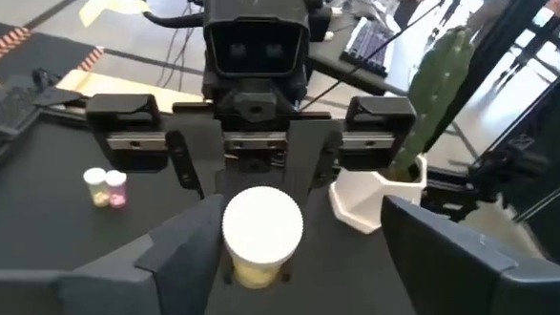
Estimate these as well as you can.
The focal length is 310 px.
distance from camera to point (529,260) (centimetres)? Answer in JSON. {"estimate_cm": 6.2}
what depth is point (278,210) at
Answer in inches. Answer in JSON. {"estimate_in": 4.3}
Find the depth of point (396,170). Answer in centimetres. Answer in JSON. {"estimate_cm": 52.5}
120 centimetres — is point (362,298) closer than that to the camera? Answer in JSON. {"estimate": true}
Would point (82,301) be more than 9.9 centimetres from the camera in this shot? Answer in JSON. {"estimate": false}
